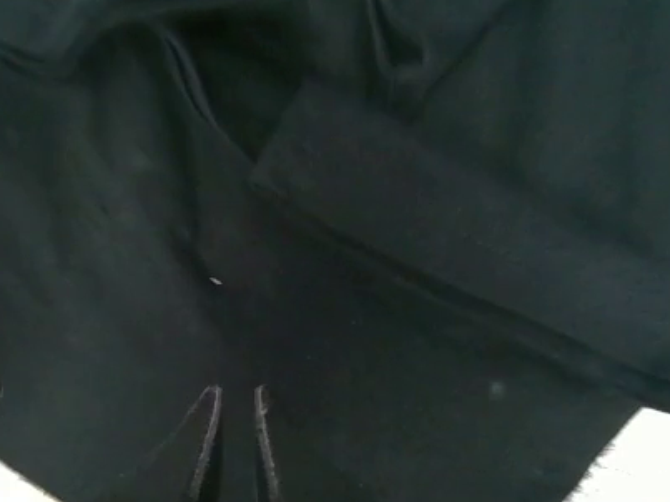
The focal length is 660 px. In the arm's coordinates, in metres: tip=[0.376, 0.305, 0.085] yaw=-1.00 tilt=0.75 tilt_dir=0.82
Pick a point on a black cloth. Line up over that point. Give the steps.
Black cloth: pixel (127, 243)
Where the gripper would land: (284, 350)
Gap right in the image ≈ -0.051 m
Gap up in the image ≈ 0.034 m
Image right, in the arm's axes = (cos(yaw), sin(yaw)) = (cos(-1.00), sin(-1.00)) = (0.540, -0.841)
Image up, in the arm's axes = (-sin(yaw), cos(yaw)) = (0.841, 0.540)
Move = gap right × image right + gap up × image up = -0.051 × (0.540, -0.841) + 0.034 × (0.841, 0.540) = (0.001, 0.061) m
Target = tip + move = (0.376, 0.305) + (0.001, 0.061) = (0.377, 0.366) m
Length of the move = √(0.001² + 0.061²) = 0.061 m
Lined up before the move (within 0.02 m)? 0.061 ≥ 0.02, so no
